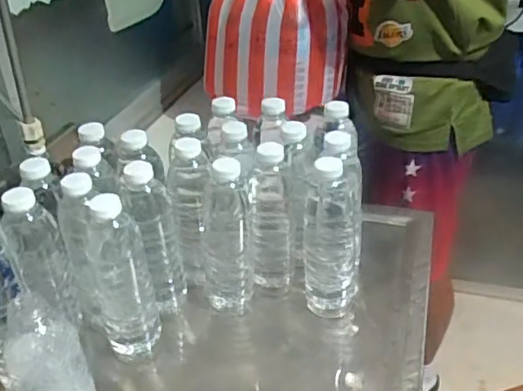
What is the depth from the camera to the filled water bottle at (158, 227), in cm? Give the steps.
Edge pixels: (133, 161), (182, 306)
Real size across the view ≈ 18.1 cm
Apparent size = √((182 - 133)² + (306 - 161)²) = 153 px
Focal length ≈ 560 px
Depth = focal length × real size / apparent size = 560 × 18.1 / 153 = 66.2 cm
